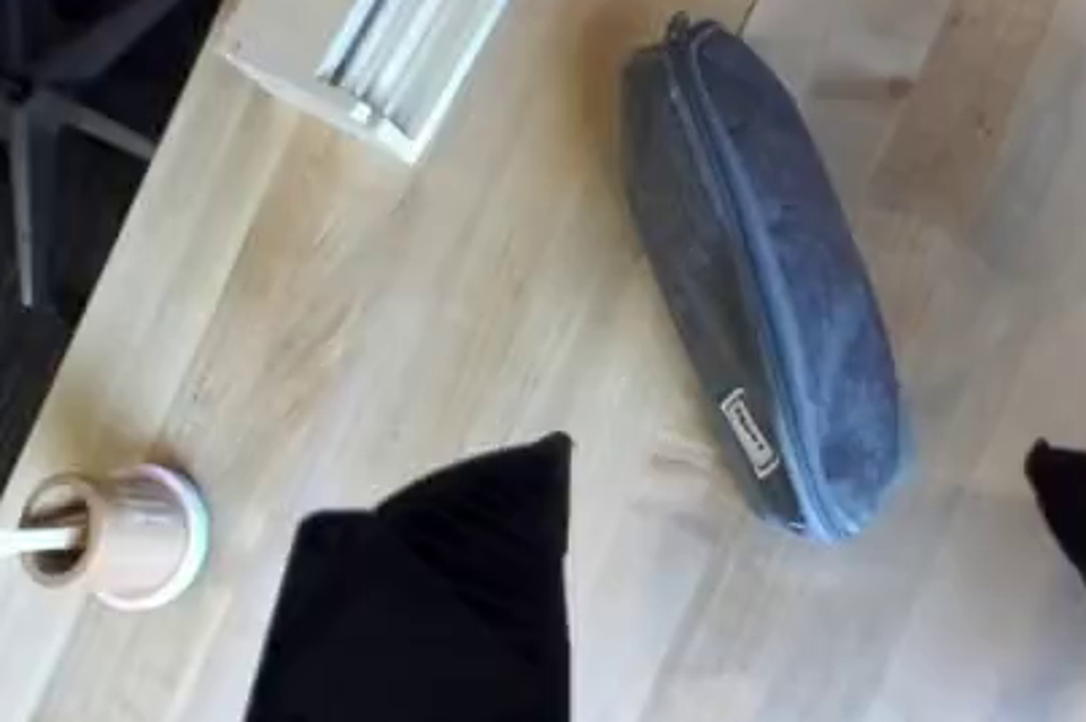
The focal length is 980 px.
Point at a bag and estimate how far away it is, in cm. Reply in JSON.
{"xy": [734, 206], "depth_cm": 38.6}
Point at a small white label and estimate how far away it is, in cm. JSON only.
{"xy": [763, 462], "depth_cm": 41.0}
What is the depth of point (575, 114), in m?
0.518
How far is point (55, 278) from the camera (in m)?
1.429
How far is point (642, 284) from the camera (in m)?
0.492
